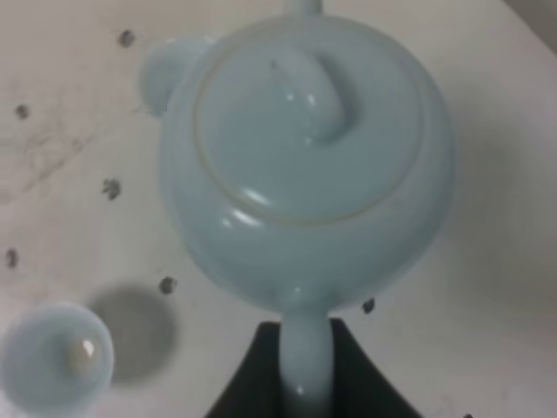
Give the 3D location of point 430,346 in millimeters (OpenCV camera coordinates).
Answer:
(86, 78, 306)

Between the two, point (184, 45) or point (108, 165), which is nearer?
point (184, 45)

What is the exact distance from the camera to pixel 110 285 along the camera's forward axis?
308 millimetres

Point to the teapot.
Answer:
[304,165]

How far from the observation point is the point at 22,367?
0.267 meters

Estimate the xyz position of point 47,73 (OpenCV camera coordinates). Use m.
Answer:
(-0.142, -0.083, 0.326)

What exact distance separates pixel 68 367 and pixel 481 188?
0.256 m

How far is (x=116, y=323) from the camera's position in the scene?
0.305 meters

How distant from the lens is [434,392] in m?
0.302

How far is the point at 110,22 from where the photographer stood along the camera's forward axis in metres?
0.333

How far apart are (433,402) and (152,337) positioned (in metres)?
0.163

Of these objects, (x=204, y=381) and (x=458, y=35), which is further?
(x=458, y=35)

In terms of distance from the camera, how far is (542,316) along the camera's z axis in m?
0.310

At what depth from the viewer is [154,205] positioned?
31.5 cm

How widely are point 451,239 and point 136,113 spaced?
20.4 centimetres

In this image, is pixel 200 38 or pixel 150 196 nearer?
pixel 200 38

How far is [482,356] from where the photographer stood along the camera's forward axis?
0.306 m

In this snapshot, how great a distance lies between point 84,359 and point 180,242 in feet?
0.263
